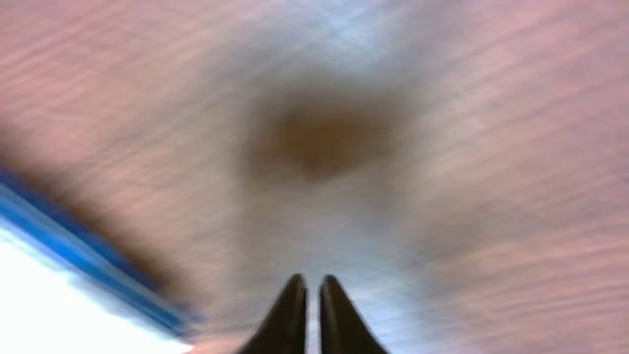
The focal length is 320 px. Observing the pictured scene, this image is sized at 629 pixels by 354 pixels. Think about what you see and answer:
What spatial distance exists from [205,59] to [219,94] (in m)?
0.014

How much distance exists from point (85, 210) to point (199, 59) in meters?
0.082

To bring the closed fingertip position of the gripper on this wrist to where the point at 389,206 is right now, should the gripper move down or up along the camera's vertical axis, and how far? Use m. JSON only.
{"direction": "up", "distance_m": 0.023}

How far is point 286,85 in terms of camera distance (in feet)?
0.392

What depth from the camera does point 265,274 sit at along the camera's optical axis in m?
0.138

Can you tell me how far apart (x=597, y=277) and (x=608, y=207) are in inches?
1.18

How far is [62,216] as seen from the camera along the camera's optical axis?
138 mm

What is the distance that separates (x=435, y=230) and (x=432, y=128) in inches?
1.63

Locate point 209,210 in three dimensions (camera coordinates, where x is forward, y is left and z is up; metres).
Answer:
(0.133, 0.042, -0.015)

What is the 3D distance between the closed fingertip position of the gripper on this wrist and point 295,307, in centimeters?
2.4

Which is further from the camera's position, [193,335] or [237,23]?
[193,335]

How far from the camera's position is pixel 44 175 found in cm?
13.4

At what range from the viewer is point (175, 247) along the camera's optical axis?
0.451ft

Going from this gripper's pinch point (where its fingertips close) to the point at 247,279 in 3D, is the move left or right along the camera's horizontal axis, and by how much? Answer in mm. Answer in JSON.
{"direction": "left", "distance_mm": 28}

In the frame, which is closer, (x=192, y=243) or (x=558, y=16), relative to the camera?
(x=558, y=16)

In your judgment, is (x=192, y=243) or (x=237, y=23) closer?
(x=237, y=23)

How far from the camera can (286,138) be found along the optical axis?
124 mm

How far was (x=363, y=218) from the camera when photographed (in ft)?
0.425

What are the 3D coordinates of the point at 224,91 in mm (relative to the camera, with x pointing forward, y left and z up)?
(121, 33, 32)

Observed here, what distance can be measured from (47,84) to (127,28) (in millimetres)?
41

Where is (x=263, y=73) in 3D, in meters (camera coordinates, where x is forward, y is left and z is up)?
(0.119, 0.018, 0.038)

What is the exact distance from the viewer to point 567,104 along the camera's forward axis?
115 millimetres

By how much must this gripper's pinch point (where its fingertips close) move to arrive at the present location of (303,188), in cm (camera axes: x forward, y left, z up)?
(3.3, 0.3, 3.0)

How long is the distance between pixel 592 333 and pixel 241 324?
152mm

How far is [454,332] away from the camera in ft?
0.456
